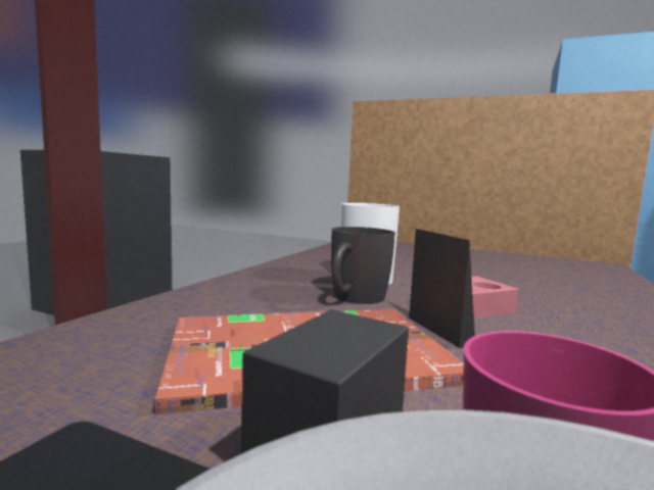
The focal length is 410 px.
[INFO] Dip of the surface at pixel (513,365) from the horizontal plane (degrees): 86
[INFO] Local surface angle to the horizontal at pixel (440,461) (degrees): 78
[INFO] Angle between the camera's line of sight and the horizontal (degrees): 9
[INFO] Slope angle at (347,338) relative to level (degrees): 0
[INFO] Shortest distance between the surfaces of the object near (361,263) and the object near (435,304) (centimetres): 5.4
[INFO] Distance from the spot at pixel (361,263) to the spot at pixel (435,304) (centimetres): 11.4
